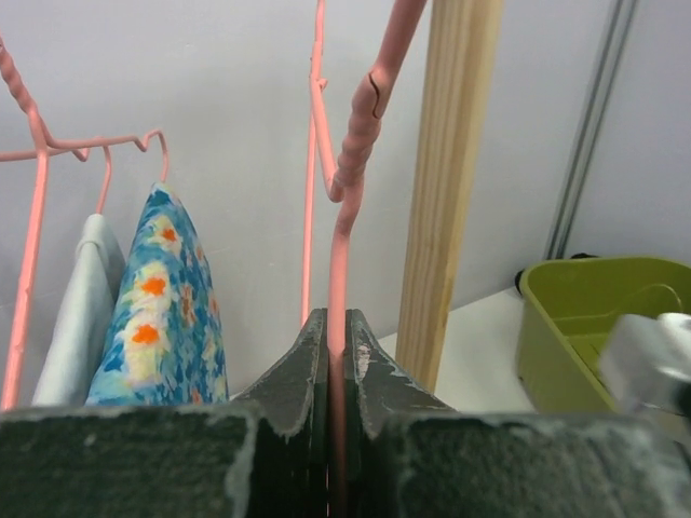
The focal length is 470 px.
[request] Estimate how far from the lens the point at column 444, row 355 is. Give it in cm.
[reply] 75.4 cm
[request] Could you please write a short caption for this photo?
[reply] A gripper reaches up to a pink wire rack, with two cloths hanging at the left and a green container at the right.
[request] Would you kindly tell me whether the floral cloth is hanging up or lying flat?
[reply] The floral cloth is hanging up.
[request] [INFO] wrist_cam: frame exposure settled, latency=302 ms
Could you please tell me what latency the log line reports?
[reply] 302 ms
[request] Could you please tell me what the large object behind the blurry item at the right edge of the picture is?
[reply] It is a green plastic basket or bin.
